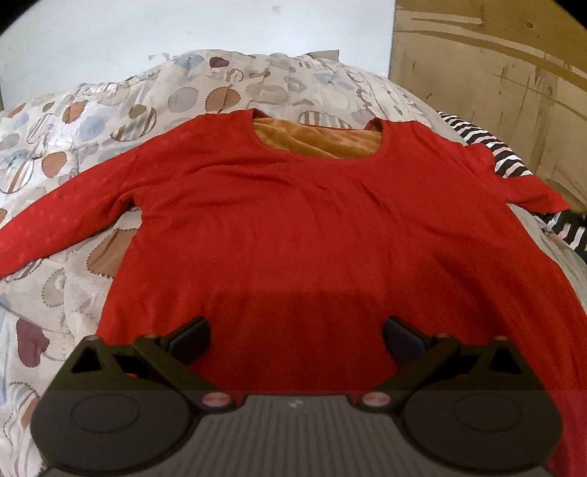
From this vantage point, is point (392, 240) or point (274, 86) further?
point (274, 86)

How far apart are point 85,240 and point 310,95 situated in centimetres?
40.9

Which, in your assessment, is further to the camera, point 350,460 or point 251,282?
point 251,282

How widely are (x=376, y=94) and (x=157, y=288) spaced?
0.497 m

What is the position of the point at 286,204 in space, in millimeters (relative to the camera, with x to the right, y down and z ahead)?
(-8, -40, 216)

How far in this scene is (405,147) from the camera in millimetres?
297

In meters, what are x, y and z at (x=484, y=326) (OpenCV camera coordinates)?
(0.112, 0.043, 0.131)

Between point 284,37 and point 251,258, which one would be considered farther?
point 284,37

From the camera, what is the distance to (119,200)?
0.721 ft

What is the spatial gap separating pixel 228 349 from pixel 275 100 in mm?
388

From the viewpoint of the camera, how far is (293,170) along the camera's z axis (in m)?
0.248

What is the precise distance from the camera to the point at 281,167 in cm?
24.7

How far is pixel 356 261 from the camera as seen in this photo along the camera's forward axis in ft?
0.571

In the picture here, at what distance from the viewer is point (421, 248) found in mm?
180

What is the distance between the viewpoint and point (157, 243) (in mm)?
186

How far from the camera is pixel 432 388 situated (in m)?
0.060

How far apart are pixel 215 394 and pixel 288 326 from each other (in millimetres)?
85

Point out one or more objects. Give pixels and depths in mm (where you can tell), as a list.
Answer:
- neckline (315,141): 296 mm
- patterned quilt (73,146)
- wall (183,29)
